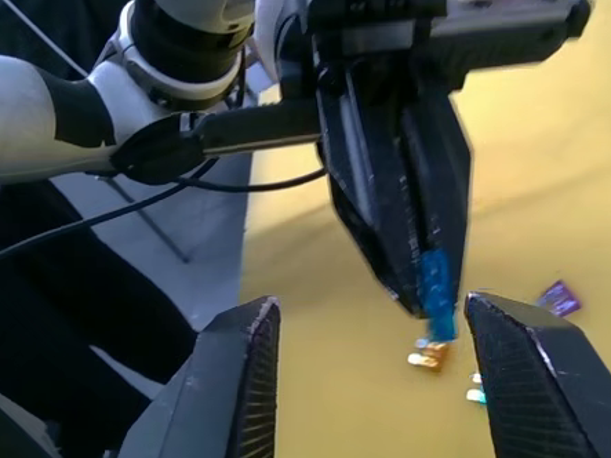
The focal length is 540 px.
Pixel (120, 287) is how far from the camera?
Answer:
0.895 m
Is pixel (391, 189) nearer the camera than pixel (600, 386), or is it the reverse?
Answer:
Pixel (600, 386)
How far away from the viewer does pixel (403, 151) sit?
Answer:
0.142 m
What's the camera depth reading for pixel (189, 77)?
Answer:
0.307 m
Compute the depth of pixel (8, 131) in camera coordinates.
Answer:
0.287 m
